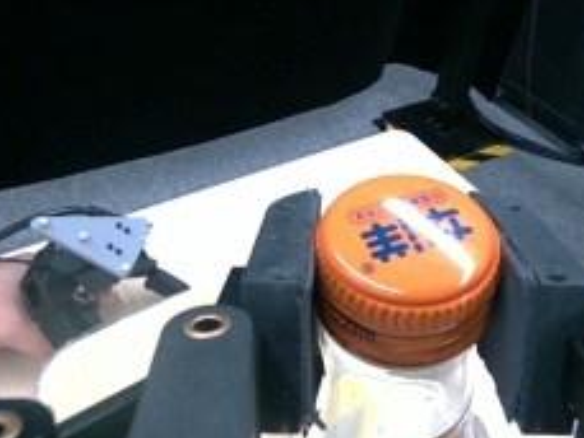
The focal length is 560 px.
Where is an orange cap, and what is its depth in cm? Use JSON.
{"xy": [409, 240], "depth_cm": 8.3}
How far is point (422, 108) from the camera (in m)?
1.847
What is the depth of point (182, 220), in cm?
59.5
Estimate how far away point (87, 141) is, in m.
1.370
